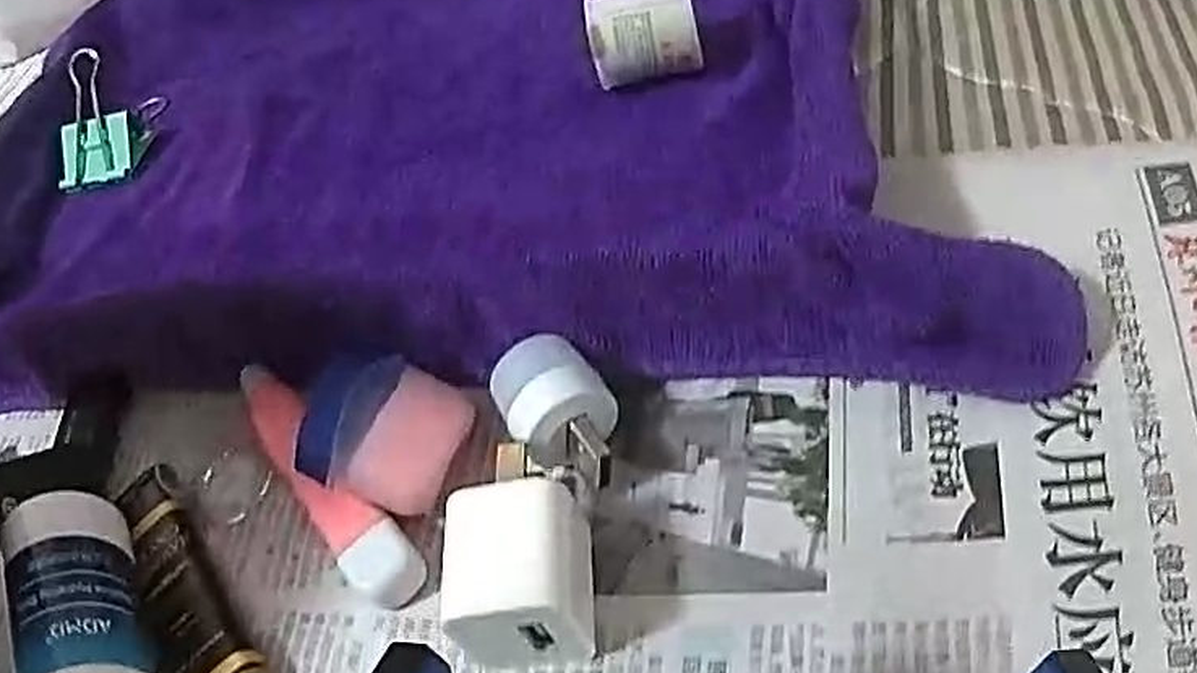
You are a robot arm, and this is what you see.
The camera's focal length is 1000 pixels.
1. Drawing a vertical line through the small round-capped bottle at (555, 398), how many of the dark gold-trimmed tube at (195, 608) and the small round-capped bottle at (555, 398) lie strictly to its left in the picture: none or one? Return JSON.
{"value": "one"}
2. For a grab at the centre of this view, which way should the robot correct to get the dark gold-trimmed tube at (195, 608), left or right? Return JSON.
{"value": "left"}
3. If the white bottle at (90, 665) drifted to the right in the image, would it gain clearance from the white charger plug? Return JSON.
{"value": "no"}
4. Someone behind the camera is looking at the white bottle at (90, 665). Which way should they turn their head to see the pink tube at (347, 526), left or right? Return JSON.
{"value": "right"}
